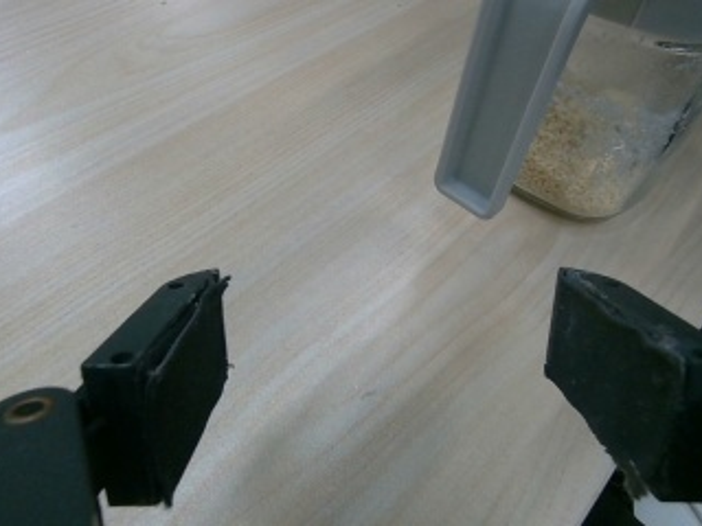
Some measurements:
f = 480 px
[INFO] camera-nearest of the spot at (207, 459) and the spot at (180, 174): The spot at (207, 459)
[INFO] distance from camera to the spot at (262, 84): 0.217 m
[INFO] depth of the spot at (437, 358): 0.142 m
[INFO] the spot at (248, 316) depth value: 0.148 m
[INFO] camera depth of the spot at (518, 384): 0.137 m
